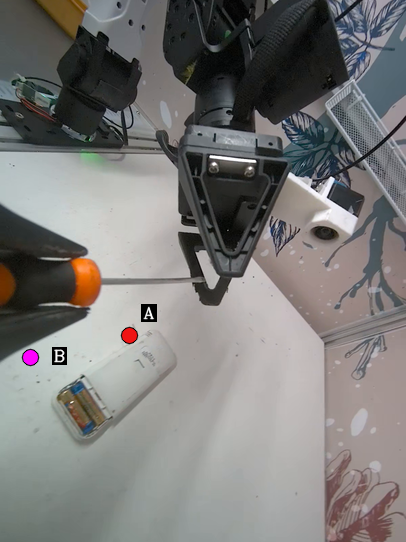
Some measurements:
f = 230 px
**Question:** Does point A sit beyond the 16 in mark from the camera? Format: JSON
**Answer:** {"estimate": false}

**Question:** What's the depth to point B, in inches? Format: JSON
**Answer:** {"estimate_in": 8.6}

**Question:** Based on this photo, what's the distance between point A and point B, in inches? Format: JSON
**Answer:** {"estimate_in": 4.0}

